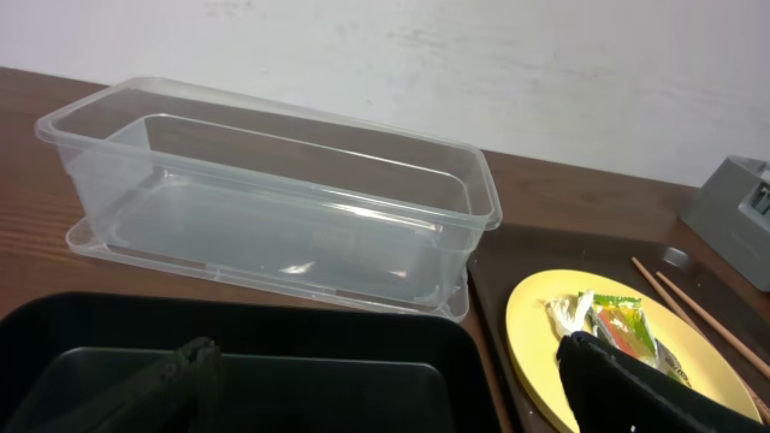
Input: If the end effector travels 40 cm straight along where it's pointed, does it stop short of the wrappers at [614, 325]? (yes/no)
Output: no
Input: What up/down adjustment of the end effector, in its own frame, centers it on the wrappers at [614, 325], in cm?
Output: down: 15.8 cm
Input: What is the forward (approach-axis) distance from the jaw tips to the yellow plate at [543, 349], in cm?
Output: 16.0 cm
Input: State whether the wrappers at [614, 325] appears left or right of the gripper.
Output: right
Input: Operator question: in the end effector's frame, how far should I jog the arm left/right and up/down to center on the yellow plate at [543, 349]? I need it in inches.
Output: right: 4.9 in / down: 6.2 in
